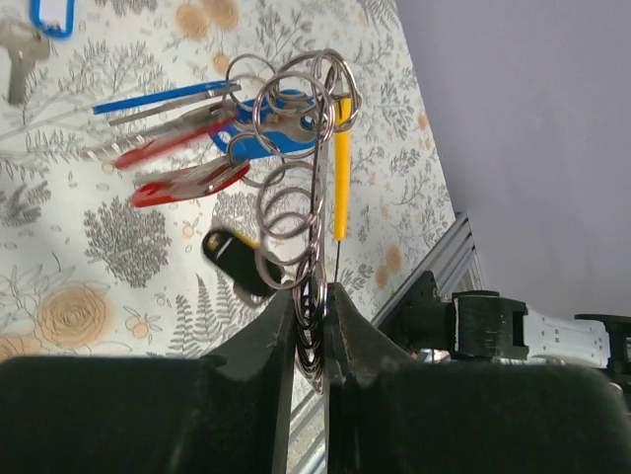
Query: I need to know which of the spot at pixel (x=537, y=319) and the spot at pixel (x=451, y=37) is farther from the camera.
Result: the spot at pixel (x=451, y=37)
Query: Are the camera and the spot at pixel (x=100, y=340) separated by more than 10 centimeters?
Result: yes
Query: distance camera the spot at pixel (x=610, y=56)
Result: 53 centimeters
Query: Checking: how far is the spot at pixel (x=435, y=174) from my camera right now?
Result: 66 centimeters
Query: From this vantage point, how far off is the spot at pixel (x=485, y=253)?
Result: 77 centimeters
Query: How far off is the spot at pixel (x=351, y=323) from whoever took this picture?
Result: 10 centimeters
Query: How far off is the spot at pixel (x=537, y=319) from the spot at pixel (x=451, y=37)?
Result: 47 centimeters
